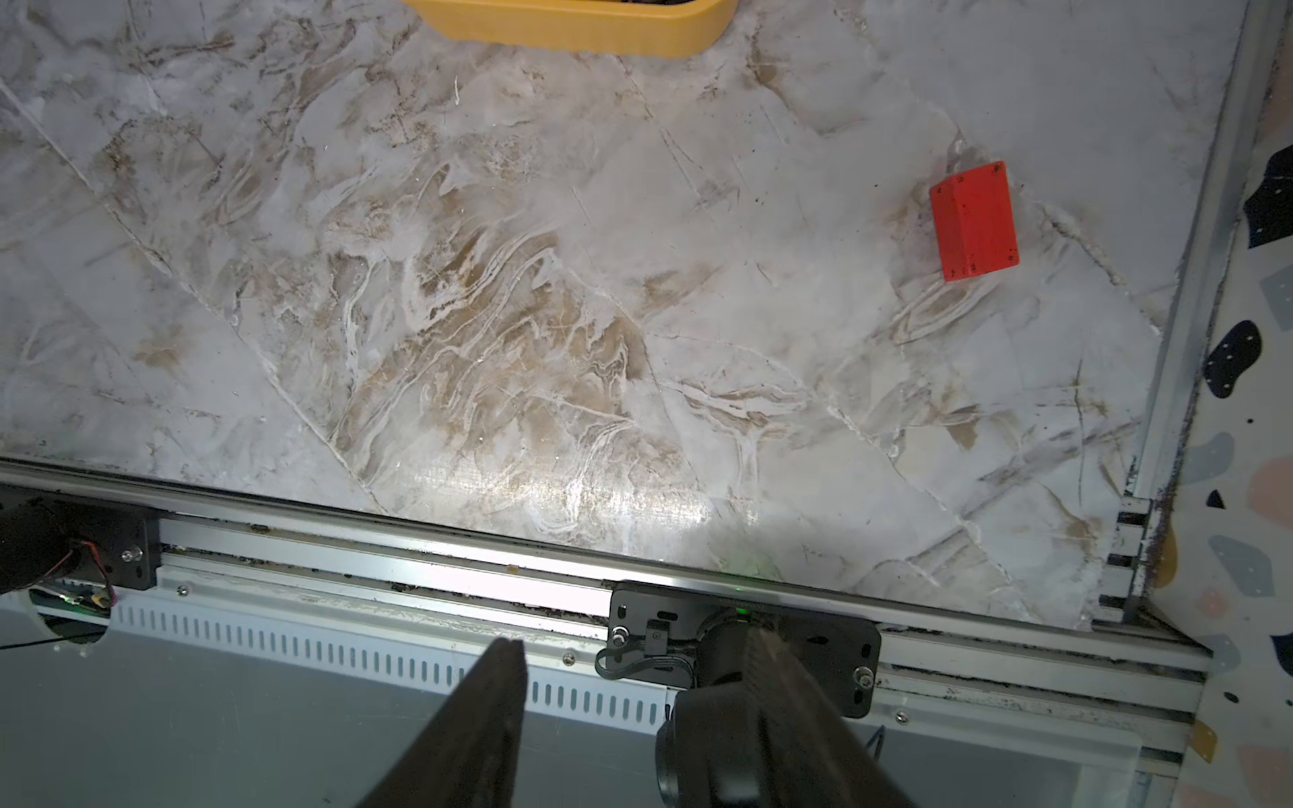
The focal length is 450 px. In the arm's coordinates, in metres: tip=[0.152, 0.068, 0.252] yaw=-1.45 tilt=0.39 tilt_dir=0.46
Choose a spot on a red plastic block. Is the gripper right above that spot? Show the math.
Red plastic block: at (972, 197)
Going straight down, the gripper lands at: (684, 440)
Offset right in the image ~ 0.169 m
Offset up in the image ~ 0.147 m
Image right, in the arm's axes = (cos(yaw), sin(yaw)) = (cos(-1.45), sin(-1.45)) = (0.121, -0.993)
Image up, in the arm's axes = (-sin(yaw), cos(yaw)) = (0.993, 0.121)
Move = offset right * image right + offset up * image up = 0.169 * (0.121, -0.993) + 0.147 * (0.993, 0.121) = (0.166, -0.150) m
Goal = tip + move = (0.152, 0.068) + (0.166, -0.150) = (0.318, -0.082) m
Distance to move = sqrt(0.166**2 + (-0.150)**2) = 0.224 m
Lined up (within 0.02 m)? 0.224 >= 0.02, so no
